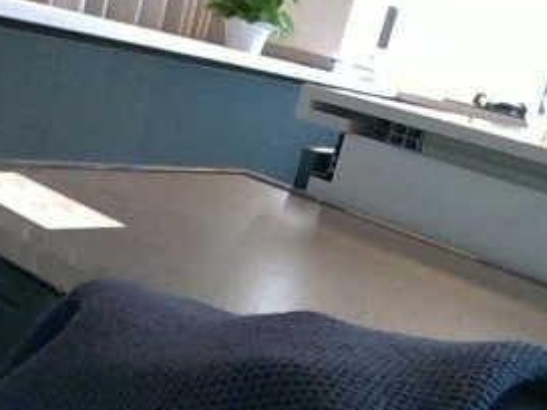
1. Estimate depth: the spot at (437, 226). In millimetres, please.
853 mm
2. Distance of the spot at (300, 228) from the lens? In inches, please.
28 in
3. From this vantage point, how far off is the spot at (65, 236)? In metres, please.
0.48 m
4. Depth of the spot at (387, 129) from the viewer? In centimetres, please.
89 cm
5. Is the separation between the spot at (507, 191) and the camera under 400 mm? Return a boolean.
false
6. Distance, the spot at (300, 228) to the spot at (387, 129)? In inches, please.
9 in
